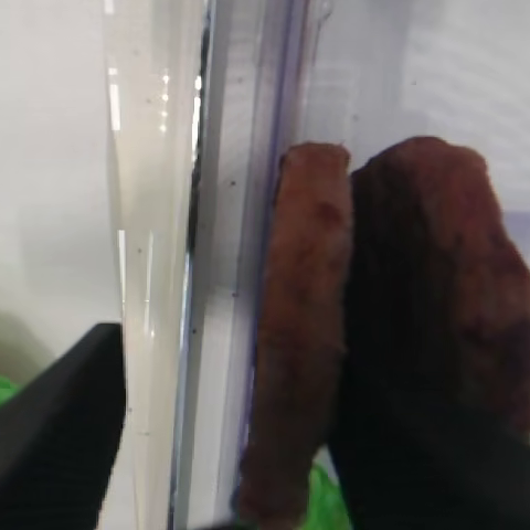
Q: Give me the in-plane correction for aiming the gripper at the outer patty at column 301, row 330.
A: right 1.4 cm / up 1.9 cm
